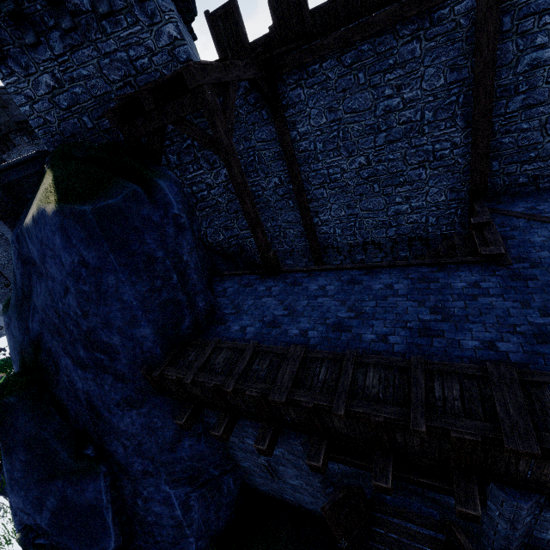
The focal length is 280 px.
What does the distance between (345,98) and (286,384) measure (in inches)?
302

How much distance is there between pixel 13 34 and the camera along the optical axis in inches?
269

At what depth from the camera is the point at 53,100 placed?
7.55m

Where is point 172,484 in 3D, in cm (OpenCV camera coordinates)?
(-265, 540, 710)

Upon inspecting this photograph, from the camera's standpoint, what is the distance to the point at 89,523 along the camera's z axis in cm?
717

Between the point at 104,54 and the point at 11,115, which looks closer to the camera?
the point at 104,54

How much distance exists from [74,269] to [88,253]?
534 mm

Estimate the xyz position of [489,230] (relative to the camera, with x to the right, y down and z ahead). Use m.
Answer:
(4.95, -1.02, 6.34)

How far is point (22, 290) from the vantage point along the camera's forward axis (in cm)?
804

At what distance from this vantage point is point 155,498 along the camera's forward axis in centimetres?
713

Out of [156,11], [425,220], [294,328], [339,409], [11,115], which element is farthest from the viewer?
[11,115]

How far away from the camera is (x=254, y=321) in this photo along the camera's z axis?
20.9ft

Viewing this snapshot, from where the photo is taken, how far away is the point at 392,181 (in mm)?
8477

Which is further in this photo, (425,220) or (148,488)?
(425,220)

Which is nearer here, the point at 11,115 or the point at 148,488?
the point at 148,488

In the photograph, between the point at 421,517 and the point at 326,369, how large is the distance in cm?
511

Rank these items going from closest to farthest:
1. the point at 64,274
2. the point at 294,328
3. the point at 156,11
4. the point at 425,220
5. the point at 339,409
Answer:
1. the point at 339,409
2. the point at 294,328
3. the point at 64,274
4. the point at 156,11
5. the point at 425,220

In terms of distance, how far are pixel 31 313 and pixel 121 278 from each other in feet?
13.1

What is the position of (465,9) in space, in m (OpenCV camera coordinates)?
(4.12, -5.74, 5.95)

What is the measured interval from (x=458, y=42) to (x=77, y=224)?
9.40m

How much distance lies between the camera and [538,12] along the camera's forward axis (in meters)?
5.61

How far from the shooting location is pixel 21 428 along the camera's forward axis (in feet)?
23.6

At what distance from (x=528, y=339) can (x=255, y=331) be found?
15.2ft
